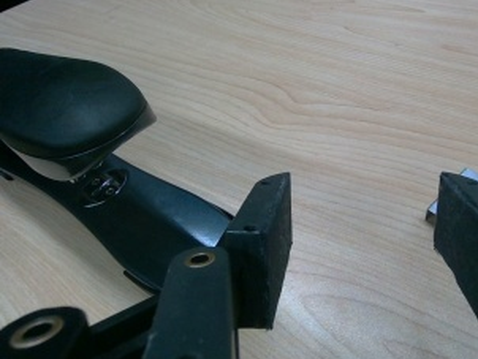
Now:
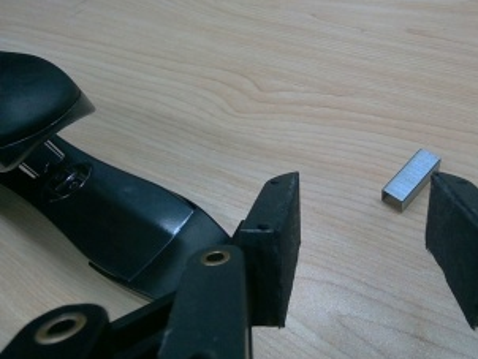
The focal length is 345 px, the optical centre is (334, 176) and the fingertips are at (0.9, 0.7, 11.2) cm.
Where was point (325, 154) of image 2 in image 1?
[363, 169]
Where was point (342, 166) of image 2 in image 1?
[382, 183]
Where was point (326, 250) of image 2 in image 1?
[368, 270]
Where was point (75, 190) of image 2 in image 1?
[110, 196]
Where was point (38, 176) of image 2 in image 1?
[77, 181]
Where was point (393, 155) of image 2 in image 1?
[434, 174]
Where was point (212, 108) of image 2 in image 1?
[246, 117]
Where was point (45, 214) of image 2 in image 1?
[80, 219]
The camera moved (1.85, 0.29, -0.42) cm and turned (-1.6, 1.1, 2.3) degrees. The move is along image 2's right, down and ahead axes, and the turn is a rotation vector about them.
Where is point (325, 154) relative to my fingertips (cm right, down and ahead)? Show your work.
Same point in image 1: (363, 169)
Lens distortion: small
Corrected for the turn = (363, 169) rotated by (1.6, -1.1, -2.3) degrees = (356, 158)
Disparity in x = 356 - 325 = 31 px
Pixels from centre = 356 - 334 = 22 px
Depth = (focal length · move right - pixels from centre · move ahead) / disparity = (345 · 1.85 - 22 · (-0.42)) / 31 = (638.25 - (-9.24)) / 31 = 647.49 / 31 = 20.9 cm
Right of the camera = (x - centre x) · depth / focal length = (325 - 334) · 20.9 / 345 = -0.5 cm
Down from the camera = (y - centre y) · depth / focal length = (154 - 176) · 20.9 / 345 = -1.3 cm
Offset = (right, down, depth) - fingertips = (-0.5, -1.3, 20.9) - (0.9, 0.7, 11.2) = (-1.4, -2.0, 9.7) cm
Between the fingers? no
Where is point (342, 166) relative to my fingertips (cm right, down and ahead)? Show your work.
Same point in image 1: (382, 183)
Lens distortion: small
Corrected for the turn = (382, 183) rotated by (1.6, -1.1, -2.3) degrees = (375, 172)
Disparity in x = 375 - 342 = 33 px
Pixels from centre = 375 - 334 = 41 px
Depth = (focal length · move right - pixels from centre · move ahead) / disparity = (345 · 1.85 - 41 · (-0.42)) / 33 = (638.25 - (-17.22)) / 33 = 655.47 / 33 = 19.9 cm
Right of the camera = (x - centre x) · depth / focal length = (342 - 334) · 19.9 / 345 = 0.5 cm
Down from the camera = (y - centre y) · depth / focal length = (166 - 176) · 19.9 / 345 = -0.6 cm
Offset = (right, down, depth) - fingertips = (0.5, -0.6, 19.9) - (0.9, 0.7, 11.2) = (-0.4, -1.3, 8.7) cm
Between the fingers? no
